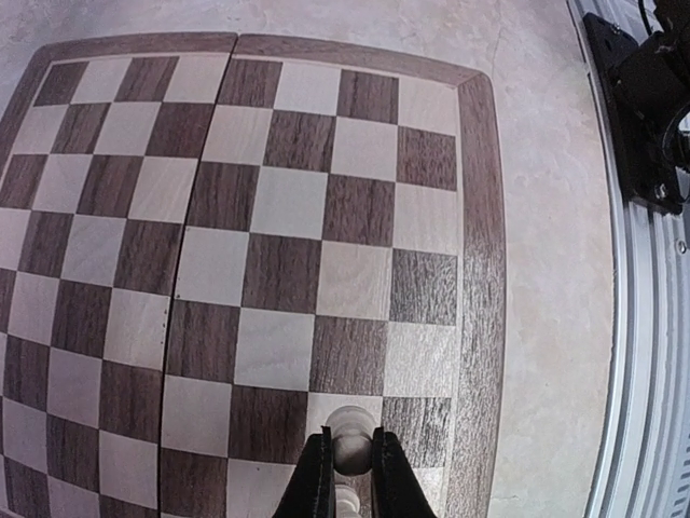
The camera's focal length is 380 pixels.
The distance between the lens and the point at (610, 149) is 8.9 in.
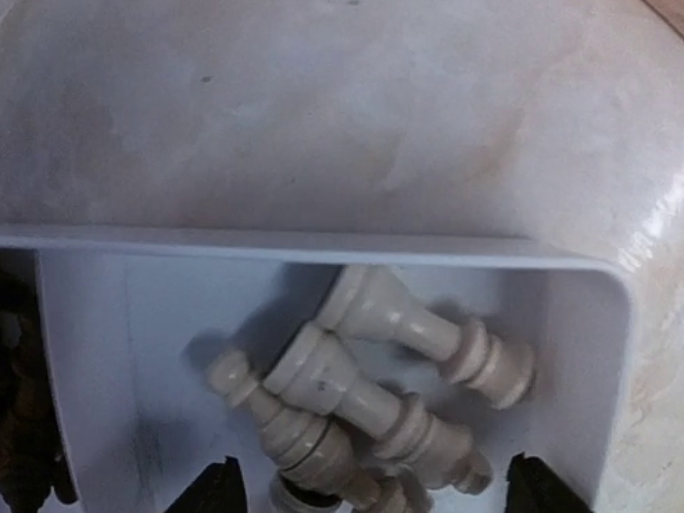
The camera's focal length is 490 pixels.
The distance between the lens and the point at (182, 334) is 4.4 in.
